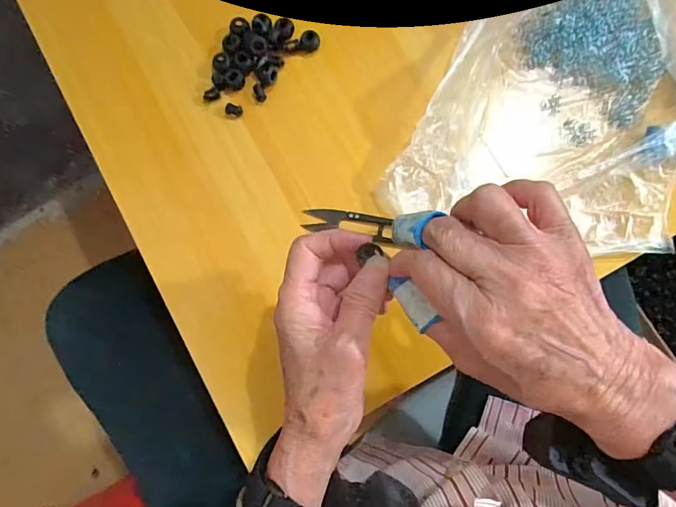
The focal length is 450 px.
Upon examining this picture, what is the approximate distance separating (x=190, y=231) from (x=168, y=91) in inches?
5.07

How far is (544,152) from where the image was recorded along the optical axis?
0.369m

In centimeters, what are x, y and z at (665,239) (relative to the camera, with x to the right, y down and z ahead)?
(24.9, -1.0, 33.9)

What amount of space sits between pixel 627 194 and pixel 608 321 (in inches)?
7.24

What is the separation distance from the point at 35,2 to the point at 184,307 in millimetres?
322

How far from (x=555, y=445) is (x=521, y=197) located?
138mm

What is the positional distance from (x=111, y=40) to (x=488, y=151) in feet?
1.148

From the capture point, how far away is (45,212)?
92.0 centimetres

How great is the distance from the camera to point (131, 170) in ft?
1.256

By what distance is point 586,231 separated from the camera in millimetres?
354

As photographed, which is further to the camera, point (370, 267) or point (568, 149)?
point (568, 149)

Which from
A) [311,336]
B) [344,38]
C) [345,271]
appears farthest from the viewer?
[344,38]

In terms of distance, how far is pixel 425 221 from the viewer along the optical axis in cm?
23.3

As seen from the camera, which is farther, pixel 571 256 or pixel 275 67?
pixel 275 67

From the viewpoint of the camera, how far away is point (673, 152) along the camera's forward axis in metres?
0.336

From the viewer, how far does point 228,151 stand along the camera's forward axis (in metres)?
0.385

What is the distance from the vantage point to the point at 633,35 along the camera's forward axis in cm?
35.8

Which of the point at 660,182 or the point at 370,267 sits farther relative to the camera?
the point at 660,182

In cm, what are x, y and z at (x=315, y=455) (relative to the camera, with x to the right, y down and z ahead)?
(-1.2, 10.9, 24.0)

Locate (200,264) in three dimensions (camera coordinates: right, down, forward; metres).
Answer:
(-0.114, 0.009, 0.370)

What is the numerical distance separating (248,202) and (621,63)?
327mm

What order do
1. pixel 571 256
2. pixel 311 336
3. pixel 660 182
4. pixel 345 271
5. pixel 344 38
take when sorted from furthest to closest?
pixel 344 38 → pixel 660 182 → pixel 345 271 → pixel 311 336 → pixel 571 256

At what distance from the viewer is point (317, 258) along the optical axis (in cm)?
26.5
